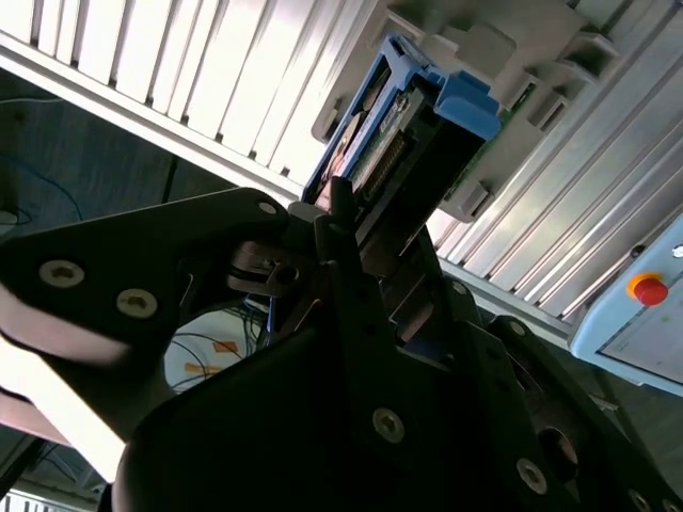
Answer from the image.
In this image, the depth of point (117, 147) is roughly 133.2 cm.
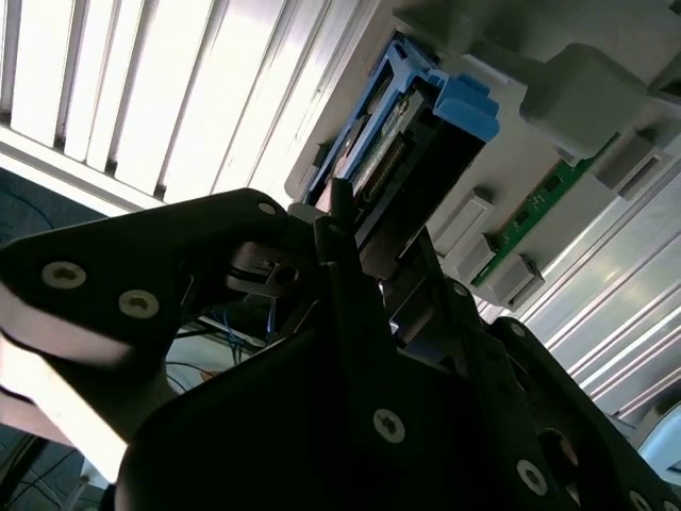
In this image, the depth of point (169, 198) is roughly 33.3 cm.
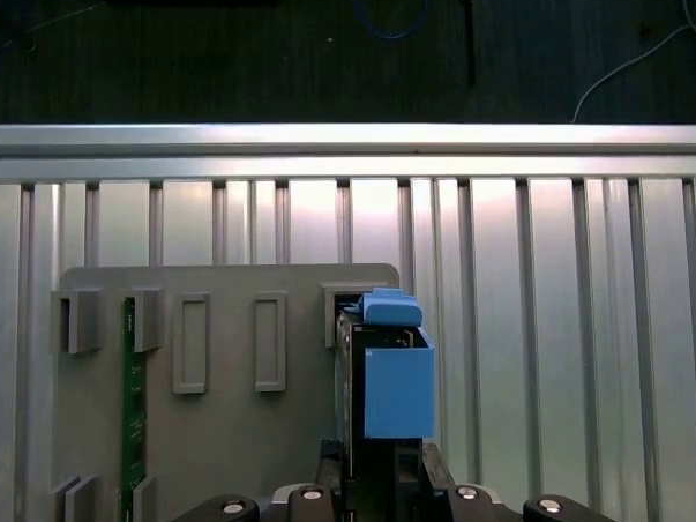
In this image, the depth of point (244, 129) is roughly 29.3 cm.
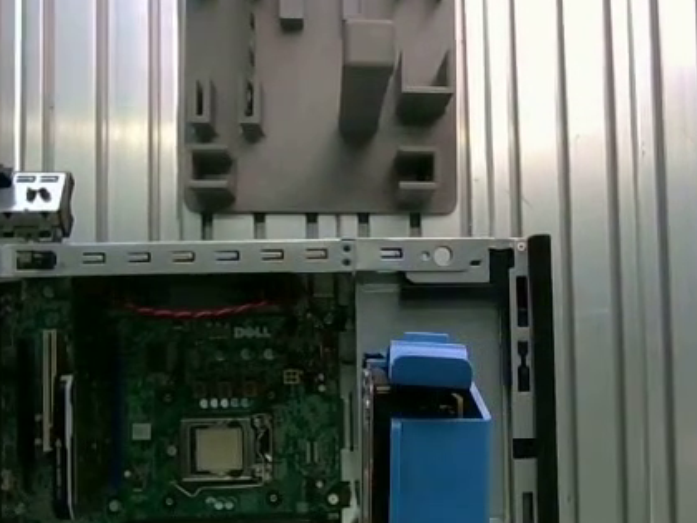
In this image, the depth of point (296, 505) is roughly 46.6 cm.
